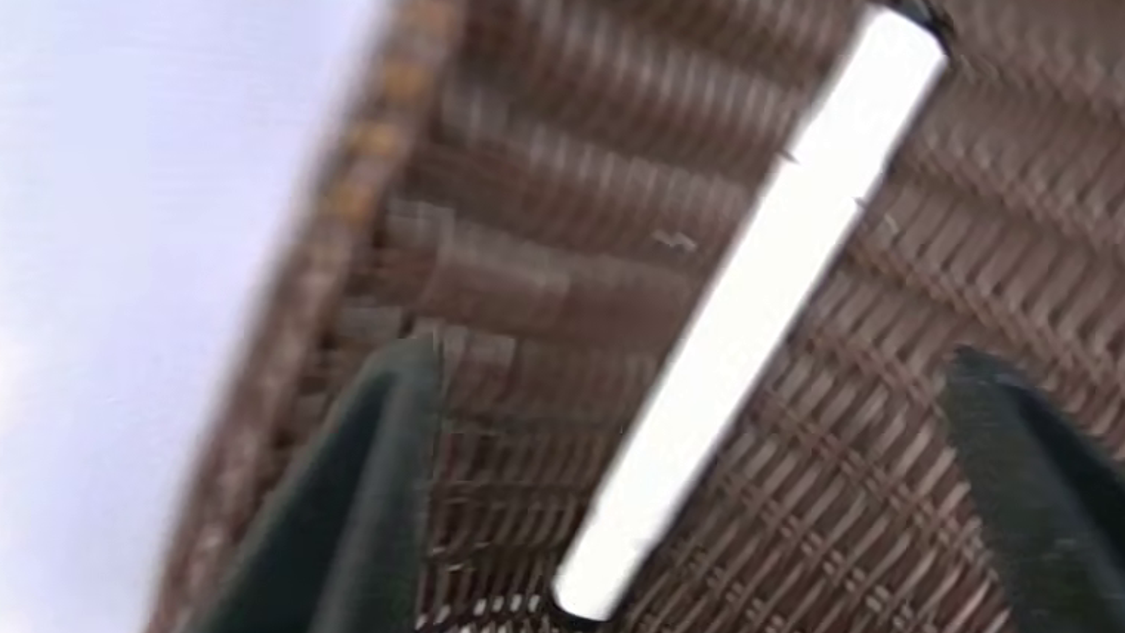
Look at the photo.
object width the white bar @ 747,306 = 20 mm
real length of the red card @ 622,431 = not in view
